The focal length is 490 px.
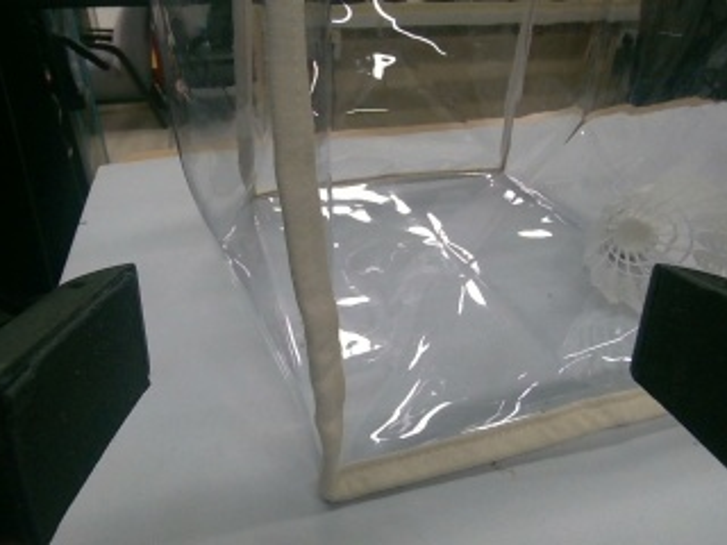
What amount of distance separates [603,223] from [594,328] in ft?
0.352

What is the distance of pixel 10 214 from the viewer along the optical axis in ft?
3.821

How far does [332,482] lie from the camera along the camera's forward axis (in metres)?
0.147

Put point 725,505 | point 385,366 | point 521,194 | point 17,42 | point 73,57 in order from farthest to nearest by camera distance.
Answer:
point 73,57 → point 17,42 → point 521,194 → point 385,366 → point 725,505

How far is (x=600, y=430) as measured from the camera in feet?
0.556

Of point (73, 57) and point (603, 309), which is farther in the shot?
point (73, 57)

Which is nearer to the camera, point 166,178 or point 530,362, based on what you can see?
point 530,362

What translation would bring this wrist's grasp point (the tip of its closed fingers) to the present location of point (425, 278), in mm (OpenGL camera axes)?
(28, -1, -147)

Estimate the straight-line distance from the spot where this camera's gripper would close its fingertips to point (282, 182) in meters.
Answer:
0.038

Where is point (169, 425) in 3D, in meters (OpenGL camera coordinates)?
(-0.069, -0.054, -0.170)

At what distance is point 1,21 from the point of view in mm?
1001

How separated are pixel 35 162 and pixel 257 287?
1.244m

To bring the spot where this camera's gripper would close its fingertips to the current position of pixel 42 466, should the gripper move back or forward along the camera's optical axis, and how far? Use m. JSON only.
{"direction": "back", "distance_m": 0.054}

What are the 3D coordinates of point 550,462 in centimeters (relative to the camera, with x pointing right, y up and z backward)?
(6.0, -6.1, -16.2)

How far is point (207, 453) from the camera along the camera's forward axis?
16.1 centimetres

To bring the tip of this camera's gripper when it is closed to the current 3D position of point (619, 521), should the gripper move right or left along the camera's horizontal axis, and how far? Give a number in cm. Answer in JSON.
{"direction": "right", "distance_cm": 7.0}

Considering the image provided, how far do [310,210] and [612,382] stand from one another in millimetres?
144

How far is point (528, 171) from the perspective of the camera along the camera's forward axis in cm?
41.9

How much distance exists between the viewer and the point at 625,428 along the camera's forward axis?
175 mm

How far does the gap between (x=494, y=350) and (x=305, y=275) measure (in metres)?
0.112

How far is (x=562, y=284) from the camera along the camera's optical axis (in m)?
0.260

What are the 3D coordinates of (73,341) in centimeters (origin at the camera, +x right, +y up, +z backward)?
(-4.0, -1.0, -6.6)

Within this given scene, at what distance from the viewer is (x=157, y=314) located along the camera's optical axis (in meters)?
0.226

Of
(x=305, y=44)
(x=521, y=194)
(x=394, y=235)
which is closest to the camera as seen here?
(x=305, y=44)

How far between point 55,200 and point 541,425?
143.1 centimetres

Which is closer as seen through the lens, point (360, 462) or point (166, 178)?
point (360, 462)

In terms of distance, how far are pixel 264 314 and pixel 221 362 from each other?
29 millimetres
